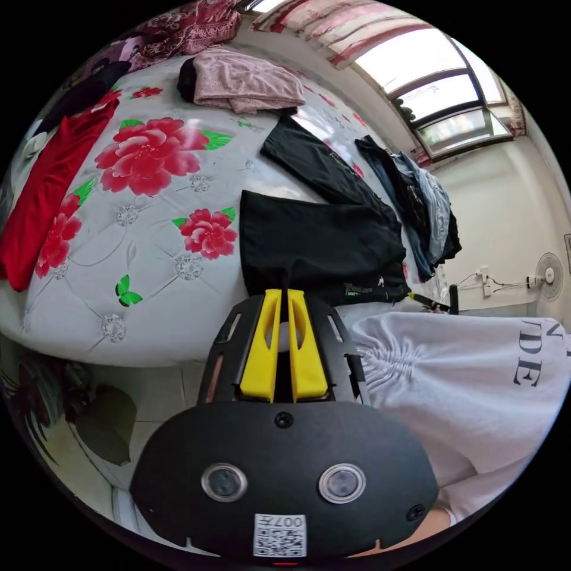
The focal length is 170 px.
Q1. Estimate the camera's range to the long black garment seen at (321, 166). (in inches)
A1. 15.4 in

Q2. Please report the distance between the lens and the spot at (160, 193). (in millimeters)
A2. 177 mm

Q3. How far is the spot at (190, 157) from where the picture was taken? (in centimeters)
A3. 20.2 cm

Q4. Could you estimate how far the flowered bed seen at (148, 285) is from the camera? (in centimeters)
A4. 16.0 cm

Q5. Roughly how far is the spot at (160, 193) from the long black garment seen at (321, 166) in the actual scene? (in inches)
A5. 16.0 in

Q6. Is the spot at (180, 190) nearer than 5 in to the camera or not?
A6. no

